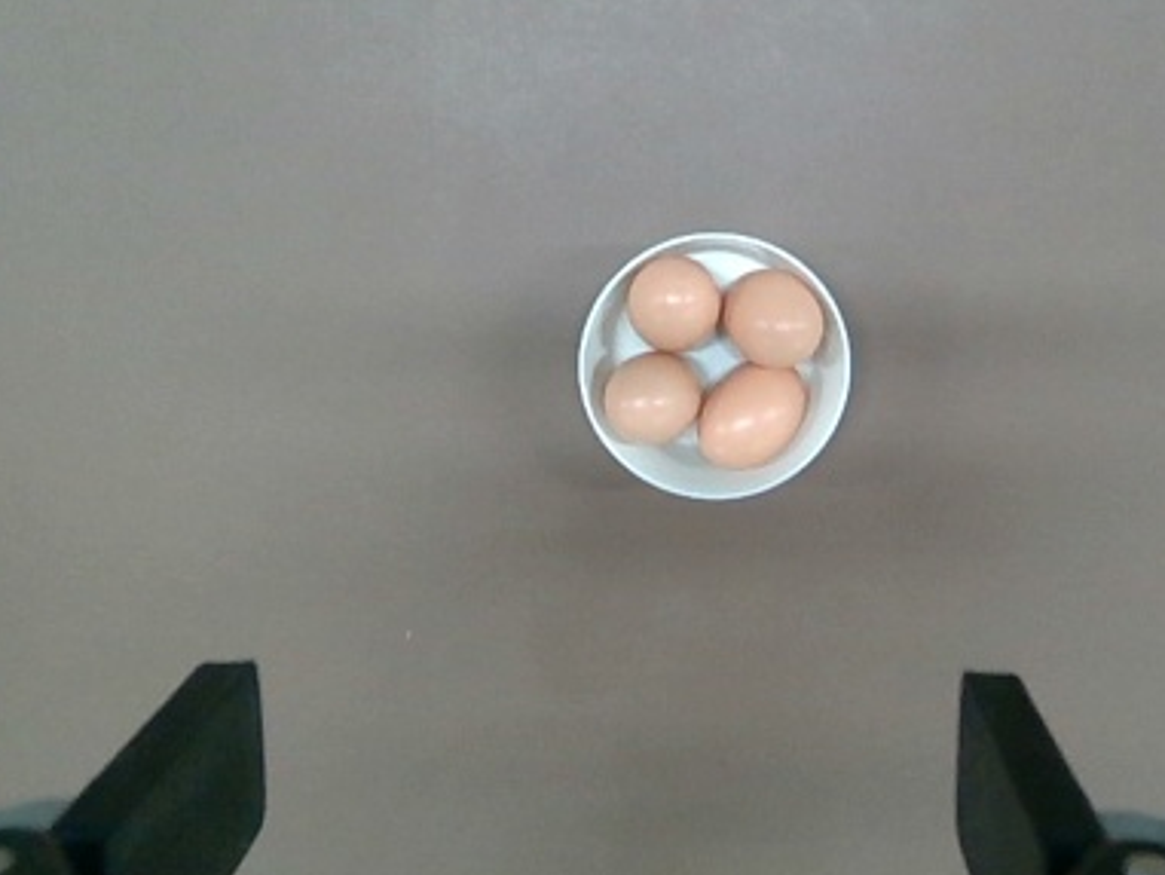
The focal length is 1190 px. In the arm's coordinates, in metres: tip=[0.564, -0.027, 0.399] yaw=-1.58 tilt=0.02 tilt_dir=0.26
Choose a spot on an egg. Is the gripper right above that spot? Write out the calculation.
Egg: at (756, 411)
Going straight down, the gripper lands at: (671, 326)
Error right in the image ≈ 0.036 m
Error up in the image ≈ -0.039 m
Image right, in the arm's axes = (cos(yaw), sin(yaw)) = (cos(-1.58), sin(-1.58)) = (-0.009, -1.000)
Image up, in the arm's axes = (-sin(yaw), cos(yaw)) = (1.000, -0.009)
Move = error right × image right + error up × image up = 0.036 × (-0.009, -1.000) + (-0.039) × (1.000, -0.009) = (-0.039, -0.036) m
Target = tip + move = (0.564, -0.027) + (-0.039, -0.036) = (0.525, -0.063) m
Length of the move = √((-0.039)² + (-0.036)²) = 0.053 m
Lined up (within 0.02 m)? 0.053 ≥ 0.02, so no
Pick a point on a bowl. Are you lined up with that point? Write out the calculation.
Bowl: at (674, 466)
Going straight down, the gripper lands at: (671, 326)
Error right in the image ≈ 0.000 m
Error up in the image ≈ -0.066 m
Image right, in the arm's axes = (cos(yaw), sin(yaw)) = (cos(-1.58), sin(-1.58)) = (-0.009, -1.000)
Image up, in the arm's axes = (-sin(yaw), cos(yaw)) = (1.000, -0.009)
Move = error right × image right + error up × image up = 0.000 × (-0.009, -1.000) + (-0.066) × (1.000, -0.009) = (-0.066, 0.001) m
Target = tip + move = (0.564, -0.027) + (-0.066, 0.001) = (0.498, -0.026) m
Length of the move = √((-0.066)² + 0.001²) = 0.066 m
Lined up (within 0.02 m)? 0.066 ≥ 0.02, so no
